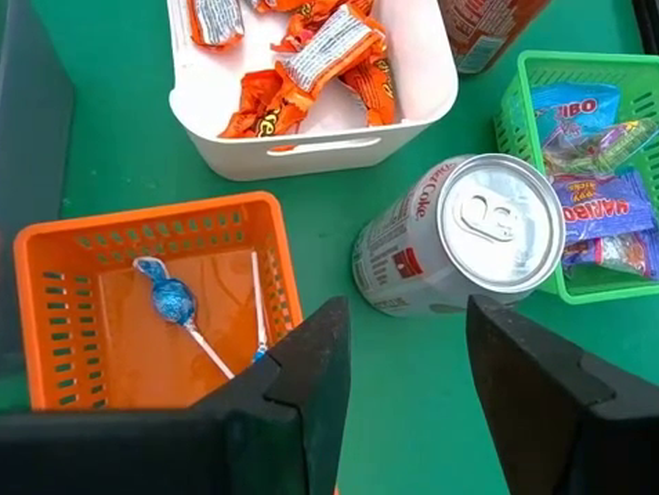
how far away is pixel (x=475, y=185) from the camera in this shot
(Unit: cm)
16.6 cm.
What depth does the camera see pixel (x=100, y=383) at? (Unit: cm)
23.4 cm.
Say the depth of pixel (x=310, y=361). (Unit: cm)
7.2 cm.
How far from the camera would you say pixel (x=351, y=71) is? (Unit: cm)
26.8 cm.
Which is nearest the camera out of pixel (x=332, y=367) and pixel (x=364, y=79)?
Pixel (x=332, y=367).
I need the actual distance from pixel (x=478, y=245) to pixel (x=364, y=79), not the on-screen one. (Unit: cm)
14.9 cm.
